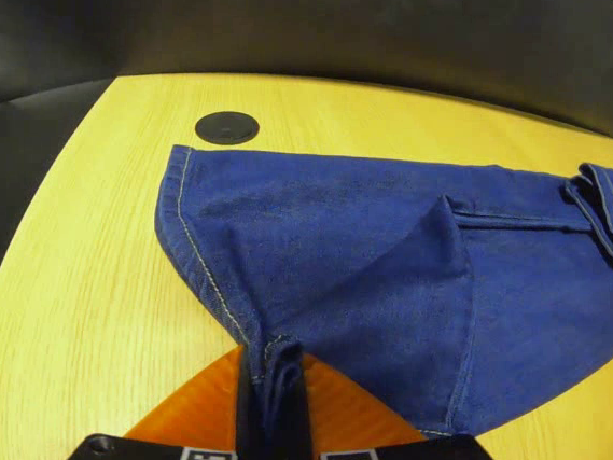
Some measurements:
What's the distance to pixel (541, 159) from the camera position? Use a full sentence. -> Pixel (541, 159) lies at roughly 0.340 m from the camera.
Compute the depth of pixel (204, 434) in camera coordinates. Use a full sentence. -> The camera is separated from pixel (204, 434) by 0.072 m.
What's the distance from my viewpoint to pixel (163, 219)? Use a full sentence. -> Looking through the camera, pixel (163, 219) is about 0.181 m away.
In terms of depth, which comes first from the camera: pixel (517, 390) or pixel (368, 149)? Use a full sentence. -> Of the two, pixel (517, 390) and pixel (368, 149), the one nearest the camera is pixel (517, 390).
